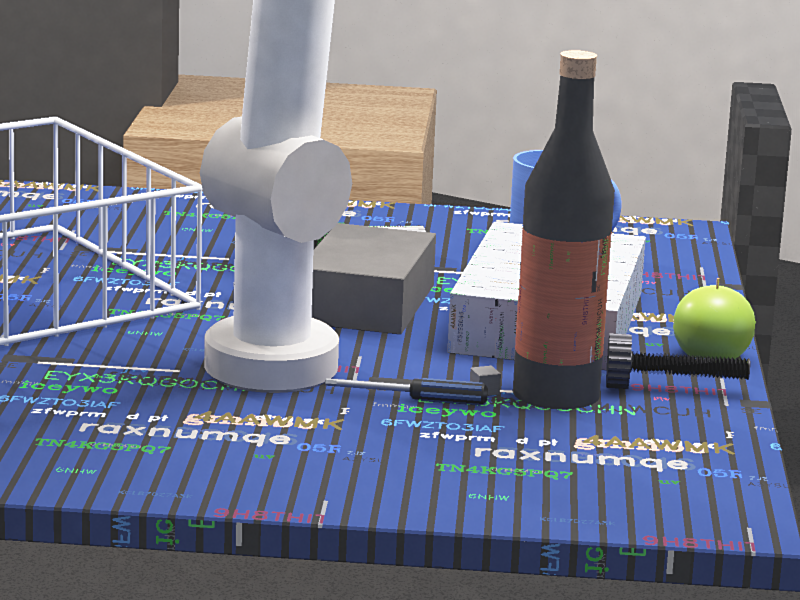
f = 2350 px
Q1. Could you check if the box located at (371, 277) is closer to the camera than 1.2 m? Return a boolean.
A1. false

Q2. Is distance camera to the block located at (487, 378) smaller than 1.1 m? Return a boolean.
A2. false

Q3. Need depth of the bolt located at (661, 363) from the camera. Tell me briefly.
A3. Relative to the camera, the bolt located at (661, 363) sits at a depth of 2.05 m.

